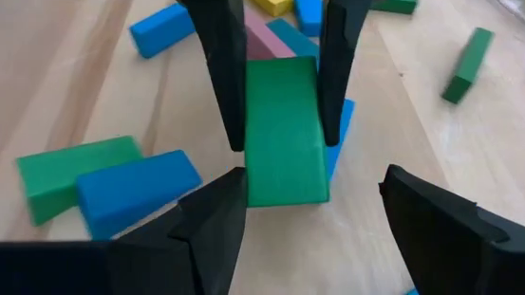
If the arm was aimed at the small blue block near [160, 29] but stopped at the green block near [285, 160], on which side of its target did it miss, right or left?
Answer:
right
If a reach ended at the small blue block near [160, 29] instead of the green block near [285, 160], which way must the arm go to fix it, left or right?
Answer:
right
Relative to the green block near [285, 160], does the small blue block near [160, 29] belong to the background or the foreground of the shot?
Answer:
the background
